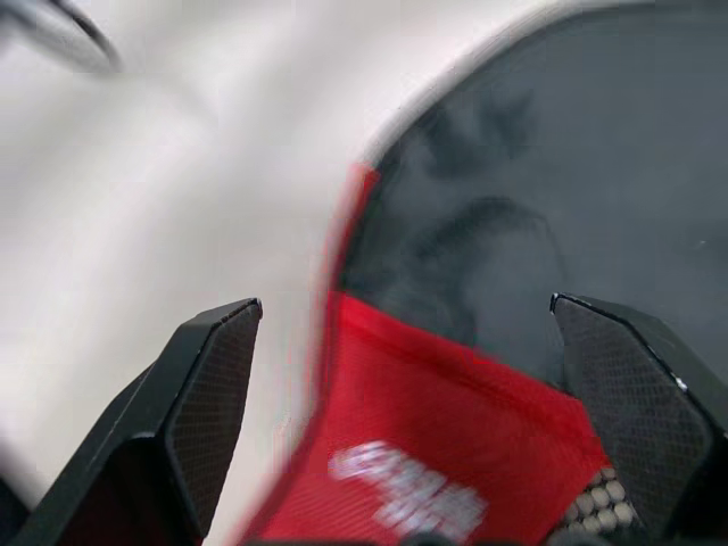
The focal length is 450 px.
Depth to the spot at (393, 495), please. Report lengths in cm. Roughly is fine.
Approx. 13 cm.
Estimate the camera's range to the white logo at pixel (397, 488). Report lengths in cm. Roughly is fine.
Approx. 13 cm.
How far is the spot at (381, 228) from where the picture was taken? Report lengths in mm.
Approx. 174 mm.
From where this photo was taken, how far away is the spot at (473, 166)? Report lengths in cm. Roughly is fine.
Approx. 17 cm.
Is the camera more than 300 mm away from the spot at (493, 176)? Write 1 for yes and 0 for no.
0
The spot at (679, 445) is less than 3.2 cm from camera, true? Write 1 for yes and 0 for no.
0
